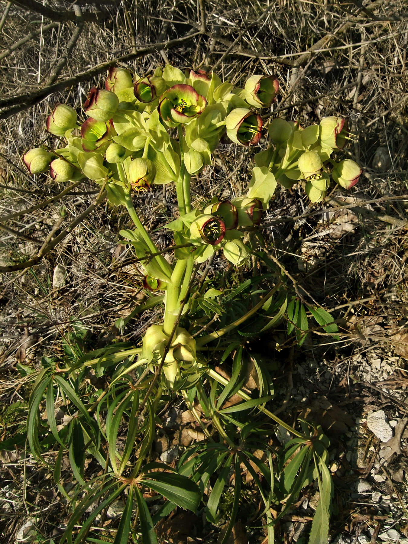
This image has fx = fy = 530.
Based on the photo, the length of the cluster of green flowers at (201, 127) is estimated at 19.0 cm.
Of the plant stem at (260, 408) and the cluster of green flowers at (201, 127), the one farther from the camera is the plant stem.
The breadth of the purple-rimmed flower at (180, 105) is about 2.7 cm.
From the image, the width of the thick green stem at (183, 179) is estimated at 0.9 cm.
